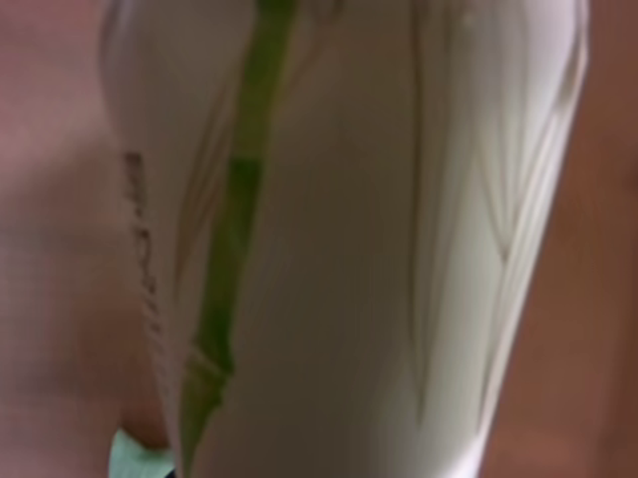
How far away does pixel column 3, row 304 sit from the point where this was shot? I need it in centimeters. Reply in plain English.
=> Seen from the camera, pixel column 3, row 304 lies at a depth of 25.2 centimeters.
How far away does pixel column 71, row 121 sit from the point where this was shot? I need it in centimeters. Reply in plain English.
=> Seen from the camera, pixel column 71, row 121 lies at a depth of 26.2 centimeters.
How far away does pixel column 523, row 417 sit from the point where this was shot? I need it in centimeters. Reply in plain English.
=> Seen from the camera, pixel column 523, row 417 lies at a depth of 47.1 centimeters.
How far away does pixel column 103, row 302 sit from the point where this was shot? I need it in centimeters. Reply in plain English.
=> Seen from the camera, pixel column 103, row 302 lies at a depth of 27.6 centimeters.
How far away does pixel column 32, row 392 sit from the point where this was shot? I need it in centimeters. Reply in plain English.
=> Seen from the camera, pixel column 32, row 392 lies at a depth of 26.1 centimeters.
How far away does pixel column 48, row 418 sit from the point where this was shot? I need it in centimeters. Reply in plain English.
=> Seen from the camera, pixel column 48, row 418 lies at a depth of 26.6 centimeters.
